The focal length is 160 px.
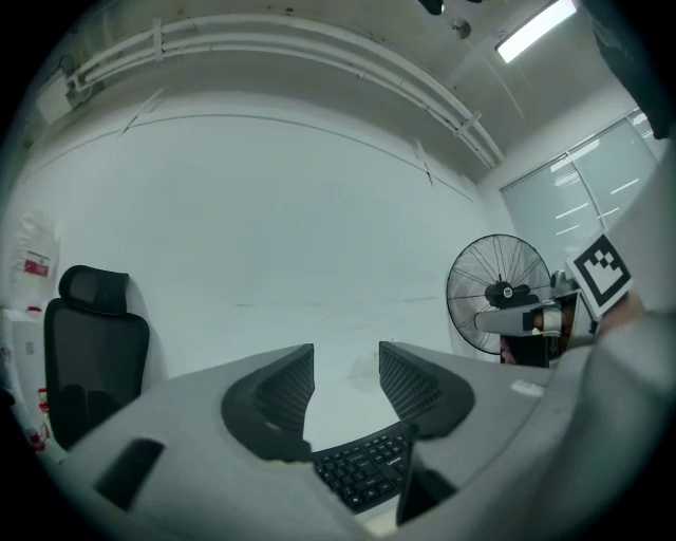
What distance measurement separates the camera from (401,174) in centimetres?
101.5

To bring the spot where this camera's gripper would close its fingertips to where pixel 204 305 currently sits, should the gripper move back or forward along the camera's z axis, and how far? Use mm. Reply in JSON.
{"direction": "forward", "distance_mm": 324}

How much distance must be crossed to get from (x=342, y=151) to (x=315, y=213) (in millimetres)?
518

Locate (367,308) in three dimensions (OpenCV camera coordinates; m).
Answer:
(0.111, 0.168, 0.670)

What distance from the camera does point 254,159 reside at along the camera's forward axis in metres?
0.62

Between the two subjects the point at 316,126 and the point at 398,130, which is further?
the point at 398,130

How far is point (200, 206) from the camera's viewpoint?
0.49 metres

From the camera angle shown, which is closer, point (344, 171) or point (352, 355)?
point (352, 355)

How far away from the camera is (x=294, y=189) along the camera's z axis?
0.66 m

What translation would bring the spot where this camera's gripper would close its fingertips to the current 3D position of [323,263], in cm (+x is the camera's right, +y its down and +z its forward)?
(-7.9, -7.6, 53.1)

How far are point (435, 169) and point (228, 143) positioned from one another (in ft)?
5.62

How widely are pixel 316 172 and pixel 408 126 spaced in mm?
1655

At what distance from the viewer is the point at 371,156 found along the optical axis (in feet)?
3.07

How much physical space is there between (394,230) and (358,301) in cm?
44.7

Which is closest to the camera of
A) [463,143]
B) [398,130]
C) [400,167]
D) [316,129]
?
[316,129]

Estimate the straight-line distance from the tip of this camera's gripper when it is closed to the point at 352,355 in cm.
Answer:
56.9

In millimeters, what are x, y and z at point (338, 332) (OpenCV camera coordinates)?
(-11, 247, 597)

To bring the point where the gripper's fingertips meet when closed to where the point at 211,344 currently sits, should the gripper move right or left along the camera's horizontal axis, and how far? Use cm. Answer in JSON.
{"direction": "left", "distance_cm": 43.8}

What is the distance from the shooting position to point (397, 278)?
77.1cm

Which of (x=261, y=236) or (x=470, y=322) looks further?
(x=470, y=322)

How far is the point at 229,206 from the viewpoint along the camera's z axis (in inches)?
21.11

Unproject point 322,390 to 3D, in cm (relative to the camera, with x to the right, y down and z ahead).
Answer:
(-6.9, 45.3, 50.9)

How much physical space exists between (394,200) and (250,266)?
856 millimetres

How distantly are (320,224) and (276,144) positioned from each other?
532 mm

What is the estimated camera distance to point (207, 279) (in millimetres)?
456

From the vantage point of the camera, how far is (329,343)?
572mm

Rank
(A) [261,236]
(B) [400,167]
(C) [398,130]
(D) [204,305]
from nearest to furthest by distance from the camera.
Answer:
(D) [204,305] → (A) [261,236] → (B) [400,167] → (C) [398,130]
